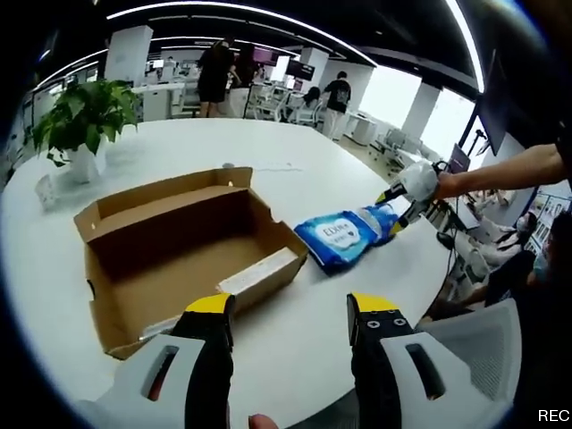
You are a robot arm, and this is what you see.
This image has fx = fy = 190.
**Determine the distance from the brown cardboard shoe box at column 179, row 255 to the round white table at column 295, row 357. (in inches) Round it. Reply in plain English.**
Roughly 10 inches.

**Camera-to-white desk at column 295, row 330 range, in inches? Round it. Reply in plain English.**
Approximately 9 inches.

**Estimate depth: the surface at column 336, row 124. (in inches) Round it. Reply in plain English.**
It's about 143 inches away.

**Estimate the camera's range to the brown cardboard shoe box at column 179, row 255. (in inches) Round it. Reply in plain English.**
Roughly 11 inches from the viewpoint.

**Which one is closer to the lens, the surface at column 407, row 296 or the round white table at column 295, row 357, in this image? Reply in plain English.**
That would be the round white table at column 295, row 357.

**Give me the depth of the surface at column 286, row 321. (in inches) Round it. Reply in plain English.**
10 inches.

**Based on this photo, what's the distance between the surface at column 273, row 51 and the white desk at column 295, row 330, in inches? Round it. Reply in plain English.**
Looks like 150 inches.

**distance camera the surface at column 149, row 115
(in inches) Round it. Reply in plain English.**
77 inches, roughly.

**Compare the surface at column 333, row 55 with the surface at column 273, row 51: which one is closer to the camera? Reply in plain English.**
The surface at column 273, row 51 sits closer.

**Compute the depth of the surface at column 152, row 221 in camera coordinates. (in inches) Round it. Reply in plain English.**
8 inches or so.

